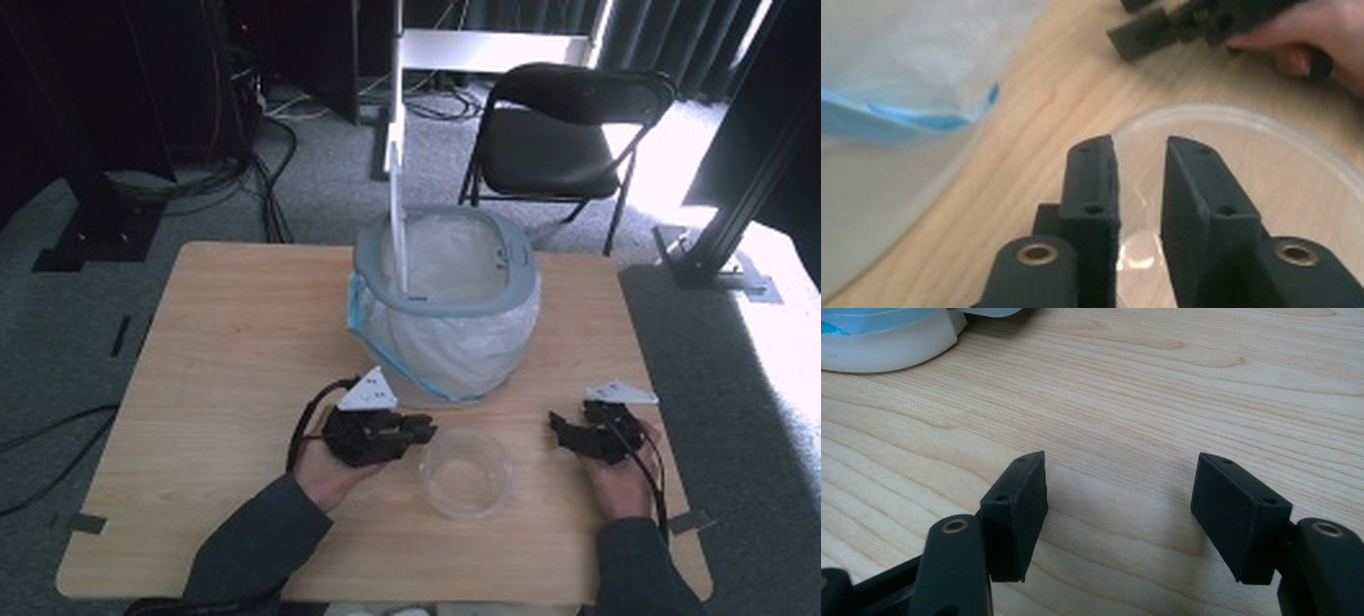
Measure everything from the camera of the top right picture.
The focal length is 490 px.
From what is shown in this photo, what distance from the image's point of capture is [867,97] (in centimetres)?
12.5

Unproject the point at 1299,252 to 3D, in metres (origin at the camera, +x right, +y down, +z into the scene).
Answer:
(0.031, 0.015, 0.073)

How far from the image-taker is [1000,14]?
0.489ft

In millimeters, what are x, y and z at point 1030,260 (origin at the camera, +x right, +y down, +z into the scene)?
(-9, 16, 72)

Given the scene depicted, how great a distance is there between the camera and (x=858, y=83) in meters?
0.12

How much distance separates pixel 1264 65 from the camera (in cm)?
34.3

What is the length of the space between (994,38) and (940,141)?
0.185 ft

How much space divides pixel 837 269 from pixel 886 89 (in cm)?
8.5

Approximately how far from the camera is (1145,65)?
0.32 m

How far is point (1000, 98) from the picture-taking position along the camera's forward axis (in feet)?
0.91

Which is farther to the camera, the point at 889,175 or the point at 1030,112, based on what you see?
the point at 1030,112

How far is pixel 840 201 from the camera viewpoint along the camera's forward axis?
0.502ft

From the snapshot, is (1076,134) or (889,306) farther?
(1076,134)

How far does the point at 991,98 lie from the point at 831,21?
12.0 cm

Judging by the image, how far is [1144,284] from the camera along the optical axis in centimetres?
21.2

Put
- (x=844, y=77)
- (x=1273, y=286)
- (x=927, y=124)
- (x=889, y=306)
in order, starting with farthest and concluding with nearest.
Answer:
(x=889, y=306)
(x=927, y=124)
(x=844, y=77)
(x=1273, y=286)

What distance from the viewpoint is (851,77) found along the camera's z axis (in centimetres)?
11.5

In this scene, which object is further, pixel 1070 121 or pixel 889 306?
pixel 1070 121

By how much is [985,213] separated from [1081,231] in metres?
0.15

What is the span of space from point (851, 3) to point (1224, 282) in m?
0.09

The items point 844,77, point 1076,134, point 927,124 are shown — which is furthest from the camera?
point 1076,134

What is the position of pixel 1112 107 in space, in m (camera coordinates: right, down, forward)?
(0.012, -0.027, 0.289)

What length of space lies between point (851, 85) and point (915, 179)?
3.08 inches
